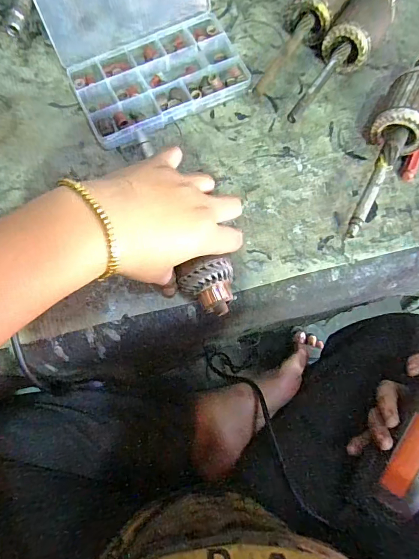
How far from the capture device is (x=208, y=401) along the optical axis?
0.478 m

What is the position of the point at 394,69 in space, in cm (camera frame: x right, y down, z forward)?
(20.3, -22.9, 42.6)

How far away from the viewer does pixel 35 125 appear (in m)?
0.388

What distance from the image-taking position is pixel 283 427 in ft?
1.448

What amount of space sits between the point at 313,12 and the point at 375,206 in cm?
21.2

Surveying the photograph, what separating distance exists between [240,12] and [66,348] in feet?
1.367

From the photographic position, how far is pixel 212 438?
0.468m

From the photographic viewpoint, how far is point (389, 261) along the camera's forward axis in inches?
14.38

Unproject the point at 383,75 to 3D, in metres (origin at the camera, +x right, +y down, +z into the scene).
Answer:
(0.190, -0.222, 0.425)

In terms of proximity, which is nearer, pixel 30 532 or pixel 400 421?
pixel 400 421

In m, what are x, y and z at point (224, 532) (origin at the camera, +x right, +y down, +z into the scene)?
(0.014, 0.238, 0.341)

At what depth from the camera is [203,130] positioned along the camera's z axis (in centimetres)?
39.6

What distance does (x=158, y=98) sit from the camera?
1.261ft

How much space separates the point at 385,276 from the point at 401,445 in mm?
155

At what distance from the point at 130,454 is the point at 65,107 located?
1.331 ft

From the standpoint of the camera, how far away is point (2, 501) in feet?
1.186

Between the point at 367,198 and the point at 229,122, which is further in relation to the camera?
the point at 229,122

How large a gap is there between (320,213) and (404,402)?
0.618 feet

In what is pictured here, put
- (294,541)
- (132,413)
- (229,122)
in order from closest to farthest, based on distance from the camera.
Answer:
(294,541)
(229,122)
(132,413)

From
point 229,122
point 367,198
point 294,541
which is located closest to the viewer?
point 294,541

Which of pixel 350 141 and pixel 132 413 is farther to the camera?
pixel 132 413

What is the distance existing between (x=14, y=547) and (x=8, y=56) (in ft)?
1.692

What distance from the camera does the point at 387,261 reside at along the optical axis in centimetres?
36.5
